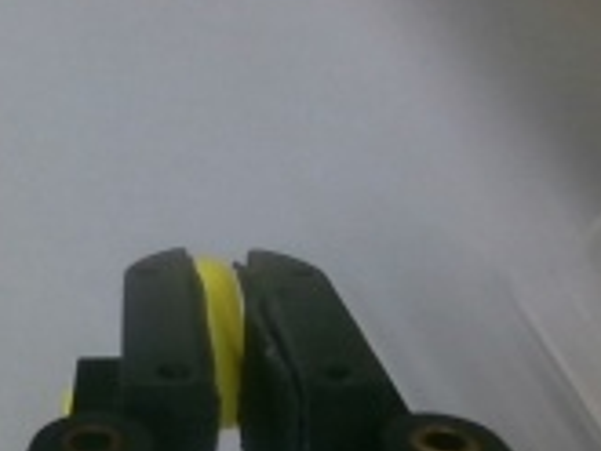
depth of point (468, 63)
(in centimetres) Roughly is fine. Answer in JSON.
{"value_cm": 24}

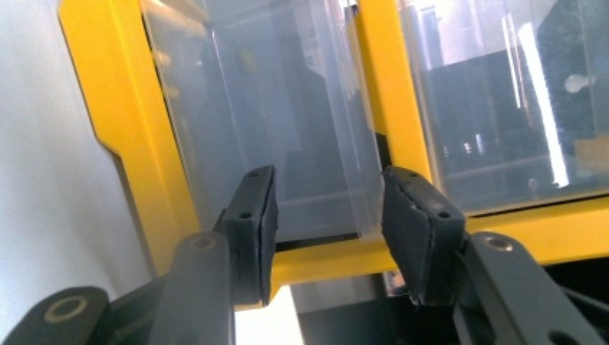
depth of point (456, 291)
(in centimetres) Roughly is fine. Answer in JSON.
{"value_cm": 7}

